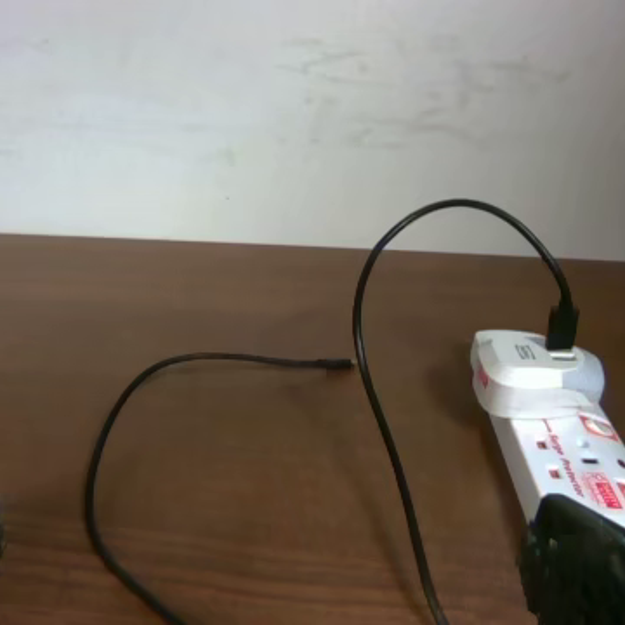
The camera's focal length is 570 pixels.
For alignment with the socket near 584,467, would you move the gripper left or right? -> right
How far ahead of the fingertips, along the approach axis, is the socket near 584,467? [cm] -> 16.8
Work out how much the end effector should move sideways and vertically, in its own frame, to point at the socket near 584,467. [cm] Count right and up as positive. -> 17.0, -13.0
